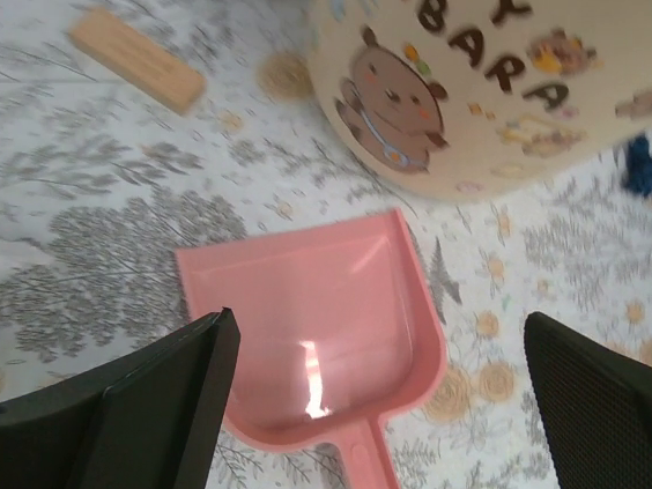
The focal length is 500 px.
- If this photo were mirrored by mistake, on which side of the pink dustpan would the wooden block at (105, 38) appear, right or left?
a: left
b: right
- b
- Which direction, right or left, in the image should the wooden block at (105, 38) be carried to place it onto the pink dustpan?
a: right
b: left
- a
